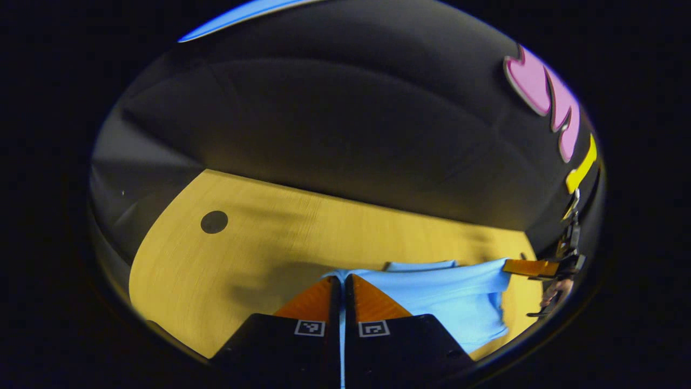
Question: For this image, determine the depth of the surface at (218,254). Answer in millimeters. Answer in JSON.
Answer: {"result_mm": 220}

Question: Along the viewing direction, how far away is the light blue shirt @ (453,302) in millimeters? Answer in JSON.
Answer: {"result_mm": 206}

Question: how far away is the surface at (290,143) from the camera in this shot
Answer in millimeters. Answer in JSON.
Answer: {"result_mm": 233}

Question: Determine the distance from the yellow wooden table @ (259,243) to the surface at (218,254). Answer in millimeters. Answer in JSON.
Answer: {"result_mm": 83}

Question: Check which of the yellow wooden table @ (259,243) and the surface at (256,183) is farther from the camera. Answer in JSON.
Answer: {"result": "surface at (256,183)"}

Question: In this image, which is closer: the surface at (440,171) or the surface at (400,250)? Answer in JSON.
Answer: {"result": "surface at (440,171)"}

